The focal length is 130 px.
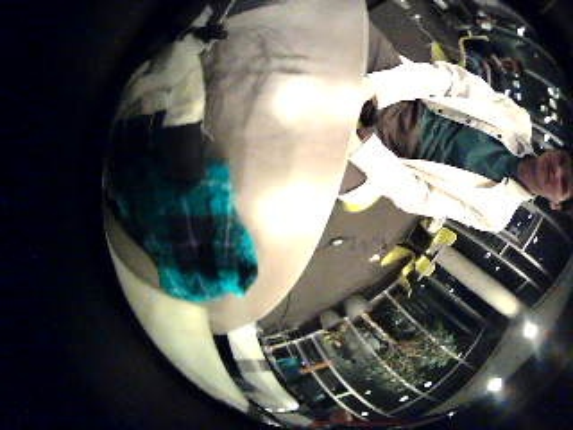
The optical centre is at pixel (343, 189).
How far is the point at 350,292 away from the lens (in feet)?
7.335

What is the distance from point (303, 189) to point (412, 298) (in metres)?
5.942

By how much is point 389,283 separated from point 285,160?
4.154 m

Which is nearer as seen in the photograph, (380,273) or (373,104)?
(373,104)

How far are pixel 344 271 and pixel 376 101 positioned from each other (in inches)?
78.27

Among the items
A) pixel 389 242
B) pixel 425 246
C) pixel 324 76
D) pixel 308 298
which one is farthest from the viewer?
pixel 425 246

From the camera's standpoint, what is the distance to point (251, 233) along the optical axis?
0.344 feet

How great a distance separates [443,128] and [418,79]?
0.164 metres

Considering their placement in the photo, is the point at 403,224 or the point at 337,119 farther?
the point at 403,224

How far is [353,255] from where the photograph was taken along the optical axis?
5.406 feet

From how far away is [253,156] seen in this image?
8.5 cm

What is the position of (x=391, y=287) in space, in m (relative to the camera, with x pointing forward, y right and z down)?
(3.019, 1.281, 2.662)

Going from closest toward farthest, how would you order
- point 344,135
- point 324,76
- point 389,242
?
point 324,76
point 344,135
point 389,242

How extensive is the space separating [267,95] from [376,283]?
3738 mm

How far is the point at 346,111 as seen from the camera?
0.110 m

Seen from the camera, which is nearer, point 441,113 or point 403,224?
point 441,113

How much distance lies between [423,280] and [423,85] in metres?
5.503

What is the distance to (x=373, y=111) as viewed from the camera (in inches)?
14.41

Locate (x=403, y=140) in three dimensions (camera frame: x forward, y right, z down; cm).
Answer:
(37.9, 18.4, -15.0)

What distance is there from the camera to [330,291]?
5.876 feet

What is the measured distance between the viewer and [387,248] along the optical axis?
2147 millimetres

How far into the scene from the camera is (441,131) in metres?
0.333

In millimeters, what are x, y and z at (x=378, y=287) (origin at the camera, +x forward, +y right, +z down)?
(3040, 930, 2630)
